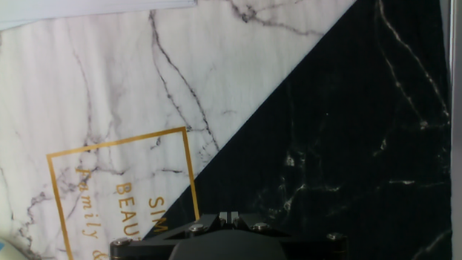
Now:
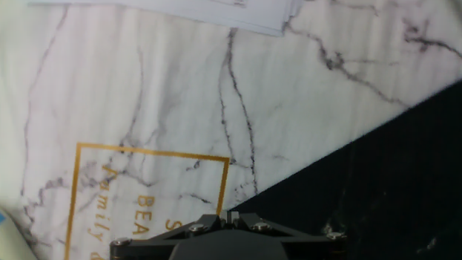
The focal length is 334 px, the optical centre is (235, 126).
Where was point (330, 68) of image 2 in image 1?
[246, 21]
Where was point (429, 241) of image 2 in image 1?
[381, 142]
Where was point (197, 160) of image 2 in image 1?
[157, 137]
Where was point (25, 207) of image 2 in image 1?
[19, 230]
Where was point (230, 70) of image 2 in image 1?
[160, 47]
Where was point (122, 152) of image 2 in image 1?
[89, 151]
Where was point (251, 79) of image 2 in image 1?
[181, 50]
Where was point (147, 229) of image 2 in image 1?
[134, 214]
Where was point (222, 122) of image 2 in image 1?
[168, 96]
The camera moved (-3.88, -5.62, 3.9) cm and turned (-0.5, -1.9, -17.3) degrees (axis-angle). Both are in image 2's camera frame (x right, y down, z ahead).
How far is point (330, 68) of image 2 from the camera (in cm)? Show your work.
Match in image 1: (246, 21)
Lens distortion: small
With the camera's turn undone = (246, 21) rotated by (0.5, 1.9, 17.3) degrees = (288, 27)
Shift in x = 288 - 330 = -42 px
Pixels from centre = 288 - 235 = 53 px
Depth = (focal length × move right - pixels from centre × move ahead) / shift = (334 × (-3.88) - 53 × 3.9) / (-42) = (-1295.92 - 206.7) / (-42) = -1502.62 / (-42) = 35.8 cm
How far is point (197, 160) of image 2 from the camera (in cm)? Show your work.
Match in image 1: (157, 137)
Lens distortion: small
With the camera's turn undone = (157, 137) rotated by (0.5, 1.9, 17.3) degrees = (169, 112)
Shift in y = 112 - 160 = -48 px
Pixels from centre = 112 - 126 = -14 px
Depth = (focal length × move down - pixels from centre × move ahead) / shift = (334 × (-5.62) - (-14) × 3.9) / (-48) = (-1877.08 - (-54.6)) / (-48) = -1822.48 / (-48) = 38.0 cm
